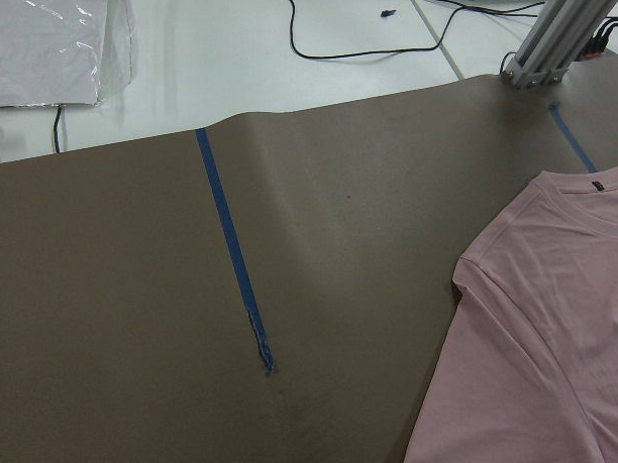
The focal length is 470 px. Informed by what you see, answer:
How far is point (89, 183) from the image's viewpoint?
0.434 m

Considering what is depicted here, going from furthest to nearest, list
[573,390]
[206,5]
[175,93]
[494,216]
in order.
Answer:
1. [206,5]
2. [175,93]
3. [494,216]
4. [573,390]

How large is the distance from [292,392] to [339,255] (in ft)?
0.417

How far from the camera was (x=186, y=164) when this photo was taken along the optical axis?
455 millimetres

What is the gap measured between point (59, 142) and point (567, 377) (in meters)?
0.601

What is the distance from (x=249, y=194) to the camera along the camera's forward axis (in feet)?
1.465

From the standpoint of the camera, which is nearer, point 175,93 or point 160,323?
point 160,323

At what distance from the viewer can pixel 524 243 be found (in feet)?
1.486

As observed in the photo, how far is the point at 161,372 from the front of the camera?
0.363 meters

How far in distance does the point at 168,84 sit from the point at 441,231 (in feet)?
1.382

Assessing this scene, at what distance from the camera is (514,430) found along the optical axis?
37.1 centimetres

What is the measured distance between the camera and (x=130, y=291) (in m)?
0.390

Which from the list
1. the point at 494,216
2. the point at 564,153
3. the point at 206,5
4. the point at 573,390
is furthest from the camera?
the point at 206,5

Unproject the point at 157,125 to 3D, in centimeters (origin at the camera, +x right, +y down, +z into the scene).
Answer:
(-19.5, -13.6, 60.5)

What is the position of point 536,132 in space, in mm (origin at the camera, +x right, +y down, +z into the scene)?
(256, -111, 526)

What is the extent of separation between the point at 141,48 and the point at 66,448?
53.3 cm

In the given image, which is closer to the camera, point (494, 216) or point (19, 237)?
point (19, 237)

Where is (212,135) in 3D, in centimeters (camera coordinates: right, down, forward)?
(-9.7, -9.7, 47.4)

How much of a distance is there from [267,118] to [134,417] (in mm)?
305

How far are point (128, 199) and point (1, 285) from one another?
12.3cm

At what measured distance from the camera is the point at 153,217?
42.5 centimetres

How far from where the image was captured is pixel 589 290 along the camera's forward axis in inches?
17.23

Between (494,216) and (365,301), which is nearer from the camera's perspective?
(365,301)
